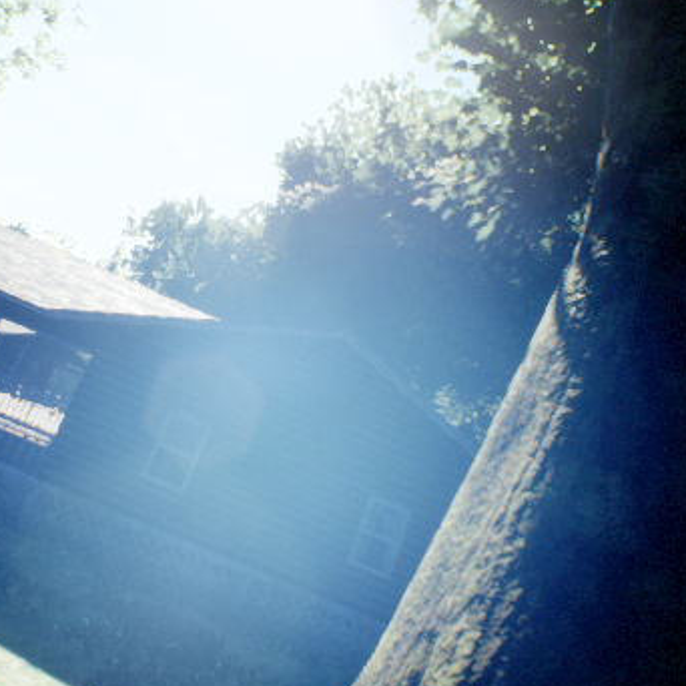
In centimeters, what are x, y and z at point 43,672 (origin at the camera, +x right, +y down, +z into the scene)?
(-366, 400, 755)

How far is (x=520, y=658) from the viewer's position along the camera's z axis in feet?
17.3

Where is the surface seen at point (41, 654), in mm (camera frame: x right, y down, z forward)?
(-3897, 4000, 7977)

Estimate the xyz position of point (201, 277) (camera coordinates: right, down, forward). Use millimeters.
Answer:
(-6939, -3161, 30143)

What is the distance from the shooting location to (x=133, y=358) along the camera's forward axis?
1405 cm

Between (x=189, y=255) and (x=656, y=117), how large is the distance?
79.4ft

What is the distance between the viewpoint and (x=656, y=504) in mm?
5842

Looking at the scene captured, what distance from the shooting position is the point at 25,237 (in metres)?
18.0

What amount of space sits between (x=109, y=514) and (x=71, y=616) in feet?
12.9

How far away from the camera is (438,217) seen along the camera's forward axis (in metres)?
20.7

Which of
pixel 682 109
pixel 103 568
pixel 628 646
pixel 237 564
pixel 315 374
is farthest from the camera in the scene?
pixel 315 374

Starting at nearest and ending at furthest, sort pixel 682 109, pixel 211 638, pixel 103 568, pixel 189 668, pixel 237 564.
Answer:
pixel 682 109 < pixel 189 668 < pixel 211 638 < pixel 103 568 < pixel 237 564

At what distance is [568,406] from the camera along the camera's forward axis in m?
6.28

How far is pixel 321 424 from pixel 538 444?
9165mm

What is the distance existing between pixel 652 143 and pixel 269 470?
1032 centimetres

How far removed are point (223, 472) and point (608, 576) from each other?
10.1 m

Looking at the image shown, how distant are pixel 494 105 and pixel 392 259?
15525 mm

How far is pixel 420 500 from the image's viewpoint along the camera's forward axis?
51.5 ft

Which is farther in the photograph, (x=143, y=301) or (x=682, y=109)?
(x=143, y=301)

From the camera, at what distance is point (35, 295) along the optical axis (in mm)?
13463

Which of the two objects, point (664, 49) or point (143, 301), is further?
point (143, 301)

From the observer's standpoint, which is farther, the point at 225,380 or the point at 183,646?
the point at 225,380

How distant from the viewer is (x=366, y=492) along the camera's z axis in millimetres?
15331
